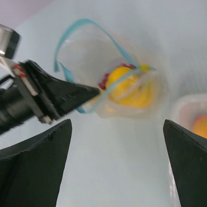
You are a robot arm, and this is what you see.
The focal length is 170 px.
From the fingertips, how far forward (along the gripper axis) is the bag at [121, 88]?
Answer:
164 millimetres
